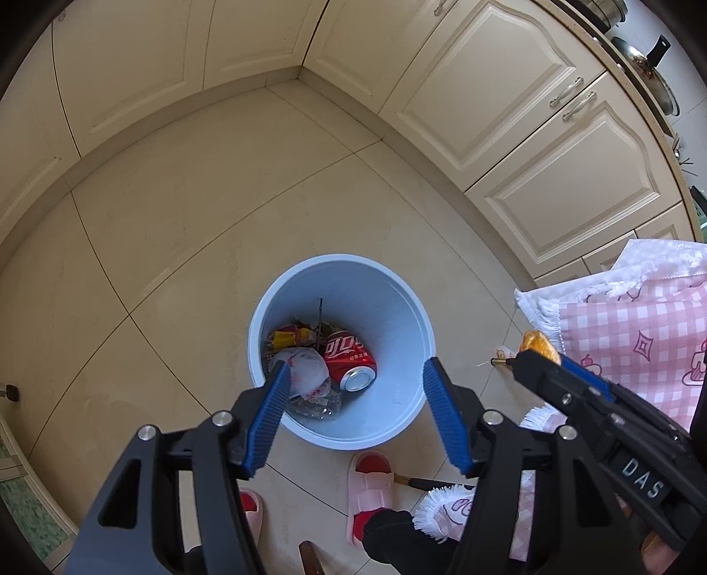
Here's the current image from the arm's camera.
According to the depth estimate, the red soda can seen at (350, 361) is 46.9 centimeters from the camera.
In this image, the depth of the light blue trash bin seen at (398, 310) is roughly 40.9 centimeters.
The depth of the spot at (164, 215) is 51.6 centimeters.
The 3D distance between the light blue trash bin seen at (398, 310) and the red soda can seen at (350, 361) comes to 13.2 centimeters.
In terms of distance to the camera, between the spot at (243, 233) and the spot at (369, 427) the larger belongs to the spot at (243, 233).
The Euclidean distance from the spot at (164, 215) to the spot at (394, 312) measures 57.3 centimeters.
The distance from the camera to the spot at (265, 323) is 31.5 centimeters.
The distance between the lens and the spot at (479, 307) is 80.5 centimeters.
